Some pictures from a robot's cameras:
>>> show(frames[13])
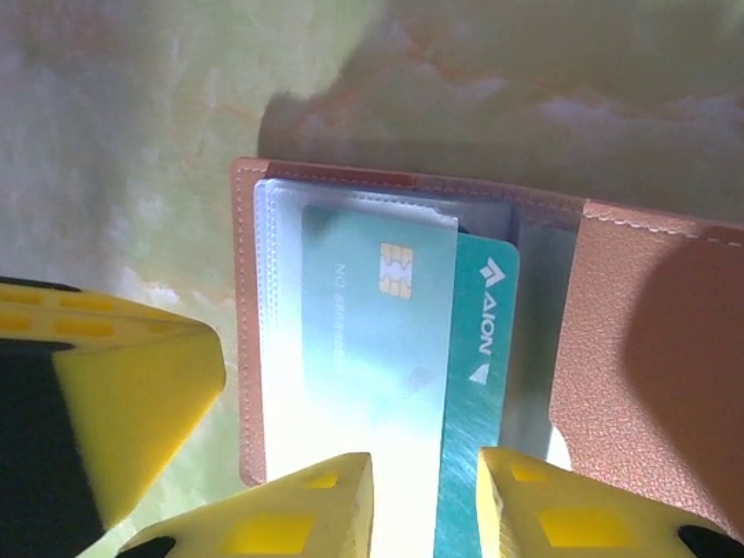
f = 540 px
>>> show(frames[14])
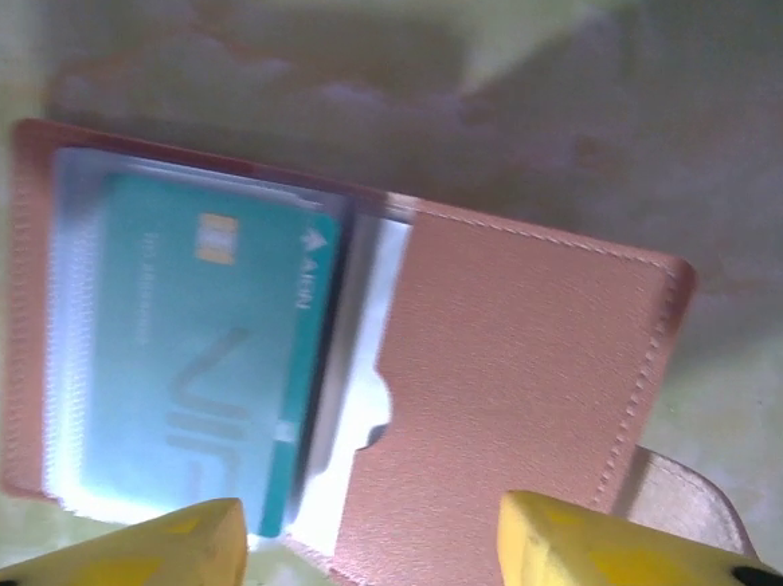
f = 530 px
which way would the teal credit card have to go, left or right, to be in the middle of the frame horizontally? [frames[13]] left
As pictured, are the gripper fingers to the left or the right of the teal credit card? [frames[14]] right
